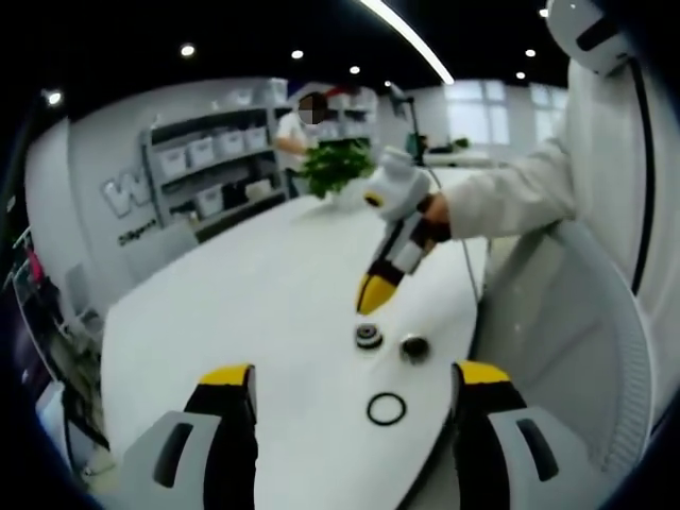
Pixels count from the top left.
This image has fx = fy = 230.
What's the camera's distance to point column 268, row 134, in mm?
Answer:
2260 millimetres
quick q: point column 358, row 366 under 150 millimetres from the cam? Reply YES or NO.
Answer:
NO
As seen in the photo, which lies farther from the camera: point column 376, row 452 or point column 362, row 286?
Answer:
Point column 362, row 286
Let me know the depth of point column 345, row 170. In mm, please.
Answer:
872 millimetres
